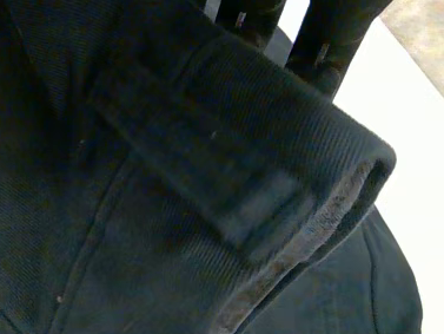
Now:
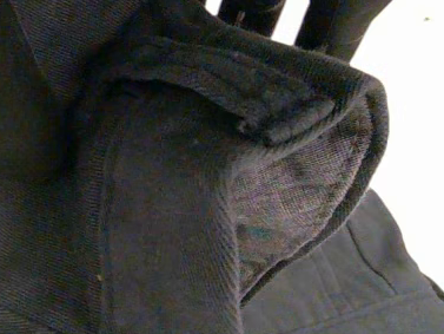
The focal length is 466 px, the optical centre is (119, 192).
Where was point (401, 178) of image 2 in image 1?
out of view
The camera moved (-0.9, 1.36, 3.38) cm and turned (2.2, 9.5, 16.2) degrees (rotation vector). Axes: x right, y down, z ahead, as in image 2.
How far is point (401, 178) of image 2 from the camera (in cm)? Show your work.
Match in image 1: out of view, so can't triangulate
Depth by eye ≈ 44.9 cm
